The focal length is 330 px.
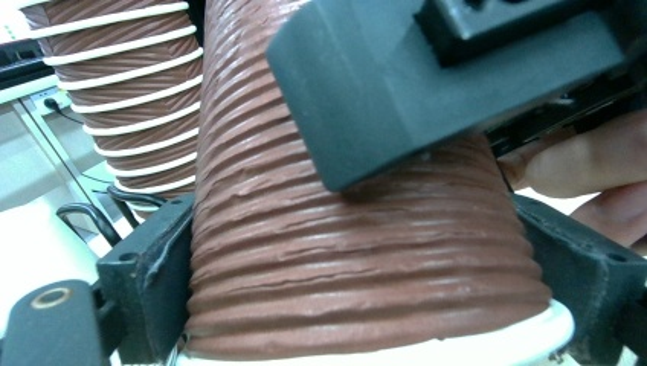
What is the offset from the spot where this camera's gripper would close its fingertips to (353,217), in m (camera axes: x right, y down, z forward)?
(-0.005, -0.002, -0.062)

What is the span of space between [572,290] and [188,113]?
202mm

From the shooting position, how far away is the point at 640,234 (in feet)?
0.339

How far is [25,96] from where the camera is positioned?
118.0 centimetres

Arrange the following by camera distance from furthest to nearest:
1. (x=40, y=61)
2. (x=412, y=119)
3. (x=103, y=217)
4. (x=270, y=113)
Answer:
(x=40, y=61) → (x=103, y=217) → (x=270, y=113) → (x=412, y=119)

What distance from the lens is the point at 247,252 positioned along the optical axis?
57 millimetres

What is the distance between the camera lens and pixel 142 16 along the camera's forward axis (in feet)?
0.562

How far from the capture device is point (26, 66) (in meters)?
0.834

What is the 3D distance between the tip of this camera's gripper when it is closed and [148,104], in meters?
0.144

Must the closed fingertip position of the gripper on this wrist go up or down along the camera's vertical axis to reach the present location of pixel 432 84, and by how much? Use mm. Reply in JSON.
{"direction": "up", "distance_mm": 20}

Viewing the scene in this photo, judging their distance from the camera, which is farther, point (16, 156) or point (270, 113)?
point (16, 156)

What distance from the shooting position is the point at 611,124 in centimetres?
10.0

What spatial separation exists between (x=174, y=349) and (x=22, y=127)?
1573mm

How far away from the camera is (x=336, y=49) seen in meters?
0.042

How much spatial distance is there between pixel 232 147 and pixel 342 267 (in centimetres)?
3.2

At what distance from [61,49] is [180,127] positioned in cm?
6.8

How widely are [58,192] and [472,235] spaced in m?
1.687

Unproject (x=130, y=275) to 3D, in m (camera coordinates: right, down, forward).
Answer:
(-0.036, 0.017, 0.061)

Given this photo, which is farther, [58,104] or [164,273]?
[58,104]

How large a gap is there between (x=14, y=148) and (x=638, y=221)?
64.52 inches

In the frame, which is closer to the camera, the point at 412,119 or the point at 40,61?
the point at 412,119

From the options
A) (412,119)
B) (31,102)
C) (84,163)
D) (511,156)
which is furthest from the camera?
(84,163)

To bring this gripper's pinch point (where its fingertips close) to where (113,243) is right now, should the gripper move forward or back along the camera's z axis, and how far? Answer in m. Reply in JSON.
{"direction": "forward", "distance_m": 0.073}

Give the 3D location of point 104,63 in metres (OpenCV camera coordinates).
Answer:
(-0.116, -0.064, 0.175)

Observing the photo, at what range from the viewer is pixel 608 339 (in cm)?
6.3

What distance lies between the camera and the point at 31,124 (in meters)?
1.213

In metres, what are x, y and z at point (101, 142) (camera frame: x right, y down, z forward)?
(-0.137, -0.025, 0.203)
